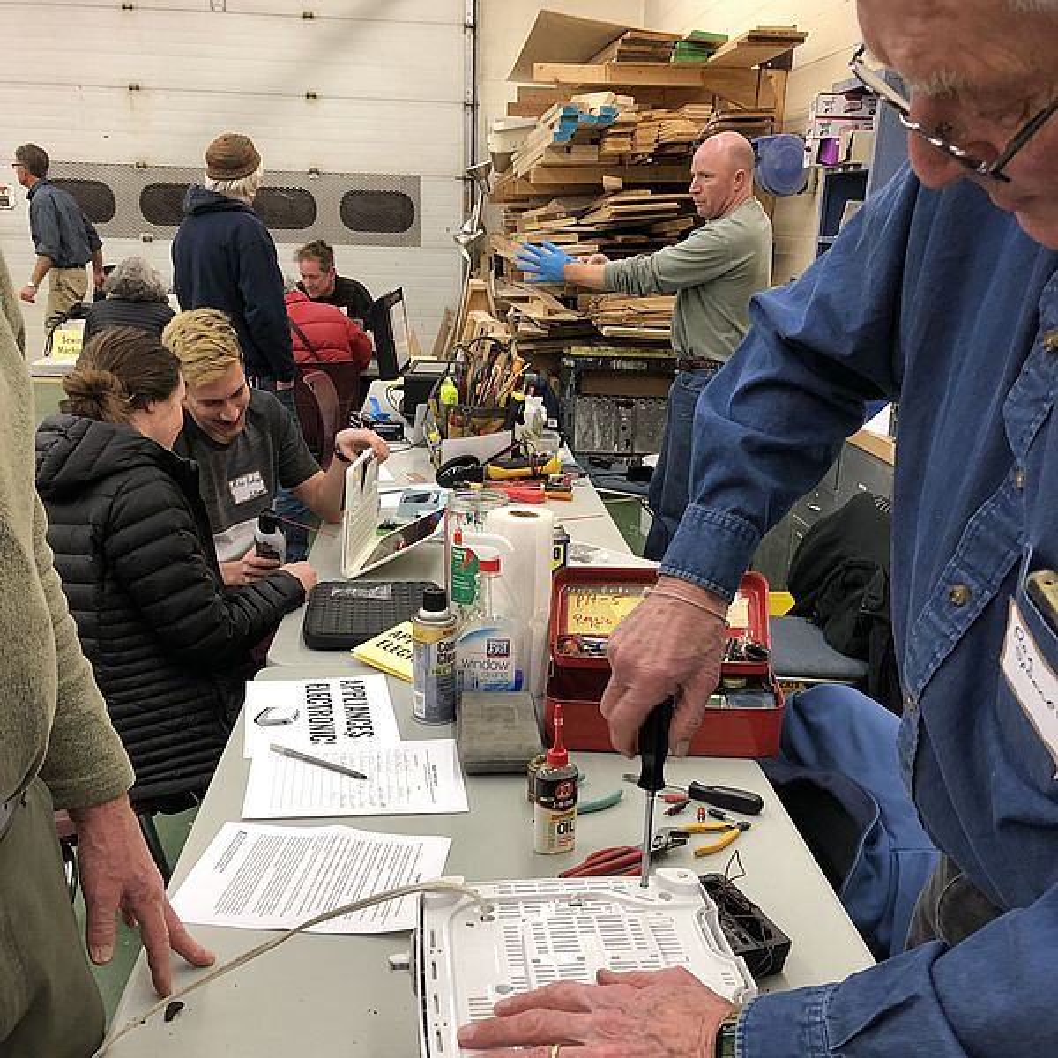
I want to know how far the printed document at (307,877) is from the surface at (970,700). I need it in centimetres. around 72.1 cm
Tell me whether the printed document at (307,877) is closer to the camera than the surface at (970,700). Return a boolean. false
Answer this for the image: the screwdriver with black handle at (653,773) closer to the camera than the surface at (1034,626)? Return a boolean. false
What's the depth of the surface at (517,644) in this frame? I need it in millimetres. around 1899 mm
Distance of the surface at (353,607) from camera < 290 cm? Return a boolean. true
